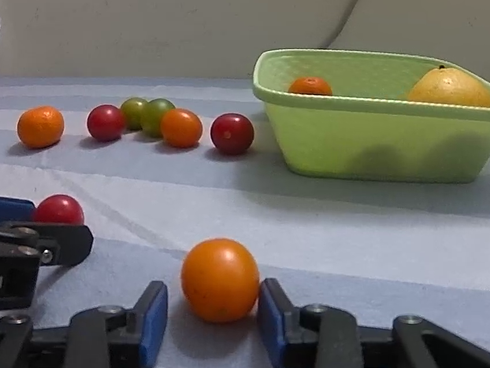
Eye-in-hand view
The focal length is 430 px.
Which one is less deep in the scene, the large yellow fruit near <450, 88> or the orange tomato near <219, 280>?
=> the orange tomato
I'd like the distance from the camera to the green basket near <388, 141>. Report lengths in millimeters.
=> 230 millimeters
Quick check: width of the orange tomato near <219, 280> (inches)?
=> 1.1 inches
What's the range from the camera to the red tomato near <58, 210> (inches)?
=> 8.1 inches
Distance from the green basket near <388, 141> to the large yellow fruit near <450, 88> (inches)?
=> 2.2 inches
